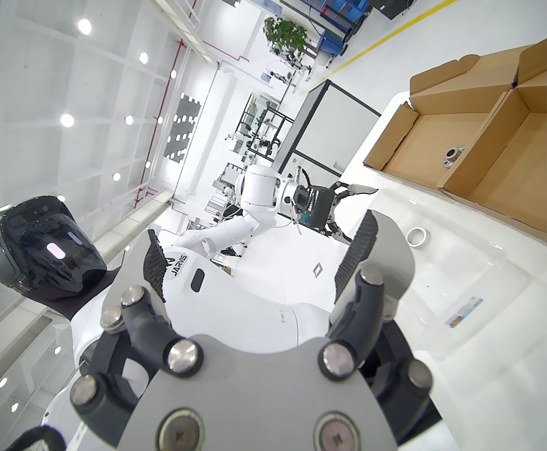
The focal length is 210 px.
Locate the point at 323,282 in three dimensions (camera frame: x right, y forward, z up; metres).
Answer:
(0.642, 2.155, -0.674)

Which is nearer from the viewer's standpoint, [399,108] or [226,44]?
[399,108]

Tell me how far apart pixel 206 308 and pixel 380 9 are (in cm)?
431.4

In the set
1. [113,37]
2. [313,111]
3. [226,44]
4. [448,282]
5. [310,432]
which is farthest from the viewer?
[226,44]

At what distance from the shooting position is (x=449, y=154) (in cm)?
43.8

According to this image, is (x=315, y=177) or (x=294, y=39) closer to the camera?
(x=315, y=177)

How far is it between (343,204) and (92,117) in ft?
15.110

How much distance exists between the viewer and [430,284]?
1.263ft

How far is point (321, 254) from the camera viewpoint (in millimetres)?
2405

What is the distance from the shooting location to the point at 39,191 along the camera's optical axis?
3.171 meters

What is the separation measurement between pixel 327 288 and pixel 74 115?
453.4 centimetres

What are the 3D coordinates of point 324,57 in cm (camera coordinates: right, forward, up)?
(140.4, 441.8, 366.2)

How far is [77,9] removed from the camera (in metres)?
2.406

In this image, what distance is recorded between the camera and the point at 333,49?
4.121 meters

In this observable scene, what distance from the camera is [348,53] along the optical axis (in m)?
3.888

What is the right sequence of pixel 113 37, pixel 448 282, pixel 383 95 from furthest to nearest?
1. pixel 113 37
2. pixel 383 95
3. pixel 448 282

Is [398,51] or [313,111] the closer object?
[313,111]

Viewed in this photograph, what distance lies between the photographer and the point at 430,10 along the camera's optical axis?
1819mm

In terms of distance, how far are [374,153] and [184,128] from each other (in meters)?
6.021

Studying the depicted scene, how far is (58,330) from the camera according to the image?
3472 mm

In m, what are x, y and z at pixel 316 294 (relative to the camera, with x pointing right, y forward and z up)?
(0.577, 2.200, -0.808)

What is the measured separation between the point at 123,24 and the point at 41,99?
6.097ft

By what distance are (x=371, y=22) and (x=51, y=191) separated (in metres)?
6.295
